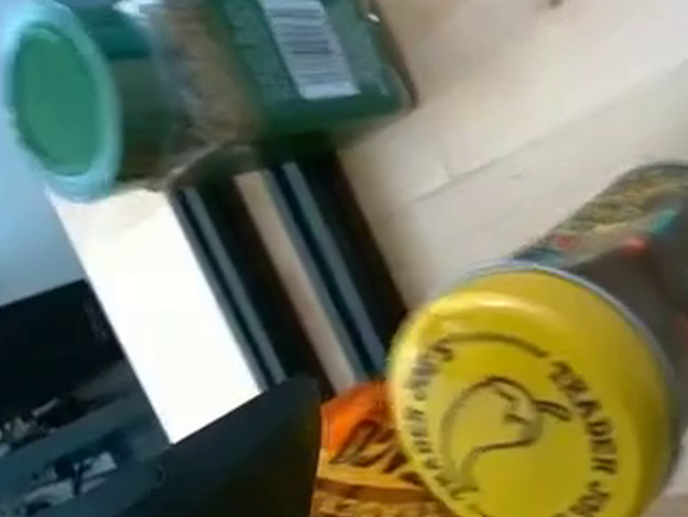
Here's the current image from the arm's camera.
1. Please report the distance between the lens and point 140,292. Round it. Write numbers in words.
thirty-six centimetres
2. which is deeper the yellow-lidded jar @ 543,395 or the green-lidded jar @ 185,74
the green-lidded jar
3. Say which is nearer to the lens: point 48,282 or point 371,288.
point 371,288
